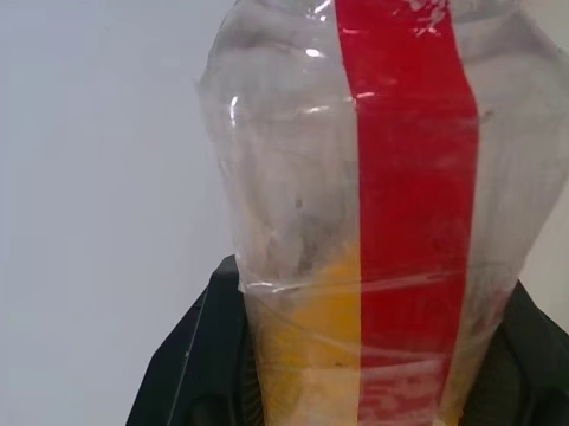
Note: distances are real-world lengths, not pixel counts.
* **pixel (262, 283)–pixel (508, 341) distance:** 34 mm.
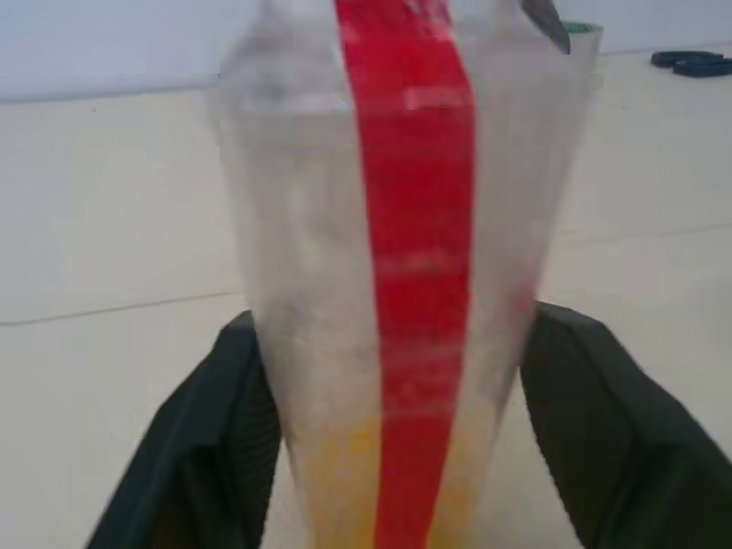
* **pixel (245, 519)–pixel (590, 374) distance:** 55 mm.
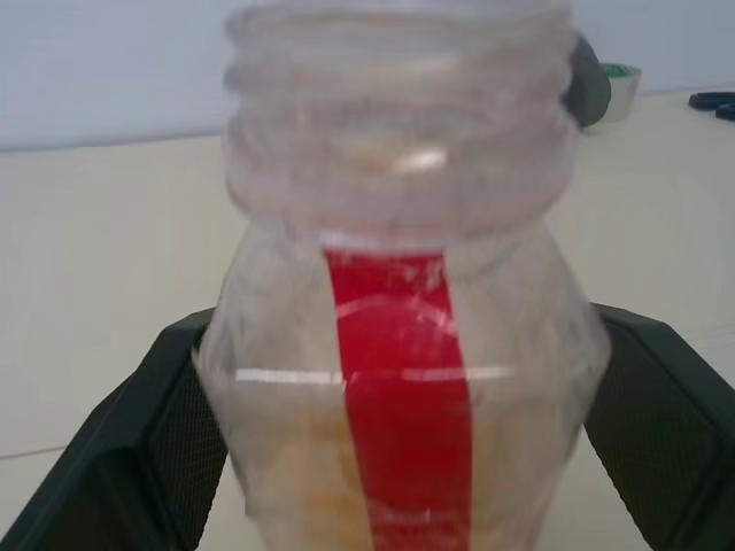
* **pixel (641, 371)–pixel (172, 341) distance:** 75 mm.
